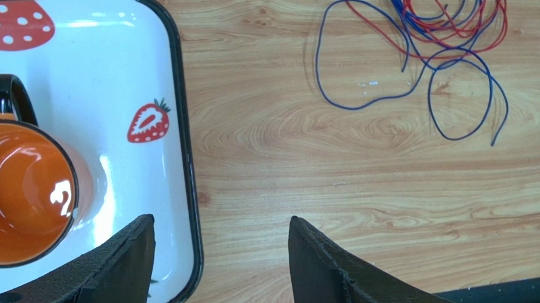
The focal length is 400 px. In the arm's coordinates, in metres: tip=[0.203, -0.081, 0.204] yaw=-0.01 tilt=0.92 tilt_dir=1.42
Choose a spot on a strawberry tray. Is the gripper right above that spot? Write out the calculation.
Strawberry tray: at (185, 136)
Where the gripper would land: (181, 205)
Gap right in the image ≈ 0.001 m
Gap up in the image ≈ 0.058 m
Image right, in the arm's axes = (cos(yaw), sin(yaw)) = (cos(-0.01), sin(-0.01)) = (1.000, -0.010)
Image up, in the arm's axes = (-sin(yaw), cos(yaw)) = (0.010, 1.000)
Move = gap right × image right + gap up × image up = 0.001 × (1.000, -0.010) + 0.058 × (0.010, 1.000) = (0.002, 0.058) m
New position = tip + move = (0.203, -0.081) + (0.002, 0.058) = (0.205, -0.023) m
Distance to move = √(0.002² + 0.058²) = 0.058 m
Lined up (within 0.02 m)? 0.058 ≥ 0.02, so no
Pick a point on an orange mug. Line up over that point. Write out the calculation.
Orange mug: at (2, 192)
Where the gripper would land: (181, 205)
Gap right in the image ≈ -0.141 m
Gap up in the image ≈ 0.011 m
Image right, in the arm's axes = (cos(yaw), sin(yaw)) = (cos(-0.01), sin(-0.01)) = (1.000, -0.010)
Image up, in the arm's axes = (-sin(yaw), cos(yaw)) = (0.010, 1.000)
Move = gap right × image right + gap up × image up = -0.141 × (1.000, -0.010) + 0.011 × (0.010, 1.000) = (-0.141, 0.012) m
New position = tip + move = (0.203, -0.081) + (-0.141, 0.012) = (0.062, -0.069) m
Distance to move = √((-0.141)² + 0.012²) = 0.142 m
Lined up already (within 0.02 m)? 0.142 ≥ 0.02, so no
